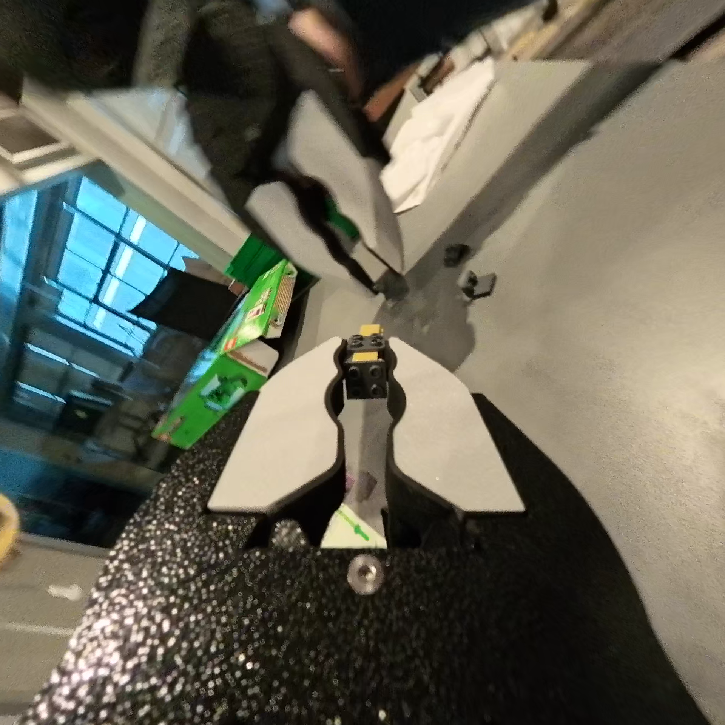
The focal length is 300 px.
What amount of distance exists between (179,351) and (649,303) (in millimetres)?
4332

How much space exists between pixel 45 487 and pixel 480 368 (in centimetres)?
439.2

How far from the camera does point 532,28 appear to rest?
2405 millimetres

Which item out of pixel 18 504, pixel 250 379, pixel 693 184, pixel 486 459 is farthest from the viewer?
pixel 18 504

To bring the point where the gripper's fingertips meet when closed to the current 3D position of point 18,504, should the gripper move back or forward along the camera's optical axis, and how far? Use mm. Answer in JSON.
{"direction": "forward", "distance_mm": 2650}

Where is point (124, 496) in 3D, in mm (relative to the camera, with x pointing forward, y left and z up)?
(3322, 2605, -1466)

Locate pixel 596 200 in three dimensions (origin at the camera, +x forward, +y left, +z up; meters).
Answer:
(0.172, -0.132, 0.092)

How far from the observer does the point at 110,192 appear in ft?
11.446

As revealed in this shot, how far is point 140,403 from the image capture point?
3.709m

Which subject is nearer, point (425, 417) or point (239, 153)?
point (425, 417)

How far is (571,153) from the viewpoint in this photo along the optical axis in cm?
21.0

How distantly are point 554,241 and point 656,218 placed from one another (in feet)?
0.148

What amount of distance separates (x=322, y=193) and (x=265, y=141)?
0.139 ft

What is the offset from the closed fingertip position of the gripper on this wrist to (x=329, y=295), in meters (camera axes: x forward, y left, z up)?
(0.304, 0.050, 0.090)

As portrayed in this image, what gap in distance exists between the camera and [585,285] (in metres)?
0.150

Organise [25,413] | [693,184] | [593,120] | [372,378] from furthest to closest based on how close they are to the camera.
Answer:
[25,413], [593,120], [693,184], [372,378]

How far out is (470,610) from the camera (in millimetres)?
46

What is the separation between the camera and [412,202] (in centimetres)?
38.3

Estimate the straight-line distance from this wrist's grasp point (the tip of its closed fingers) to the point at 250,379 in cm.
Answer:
33.7

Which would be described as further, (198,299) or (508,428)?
(198,299)

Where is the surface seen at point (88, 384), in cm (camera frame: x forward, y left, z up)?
(403.1, 363.6, -28.8)

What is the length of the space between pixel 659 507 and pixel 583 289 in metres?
0.100

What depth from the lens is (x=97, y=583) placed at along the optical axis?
0.171ft

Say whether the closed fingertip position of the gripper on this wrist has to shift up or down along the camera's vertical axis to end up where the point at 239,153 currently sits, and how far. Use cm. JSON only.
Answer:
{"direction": "up", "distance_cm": 10.5}

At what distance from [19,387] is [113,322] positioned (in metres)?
1.248

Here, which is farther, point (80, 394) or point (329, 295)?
point (80, 394)

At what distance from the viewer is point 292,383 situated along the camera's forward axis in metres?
0.098
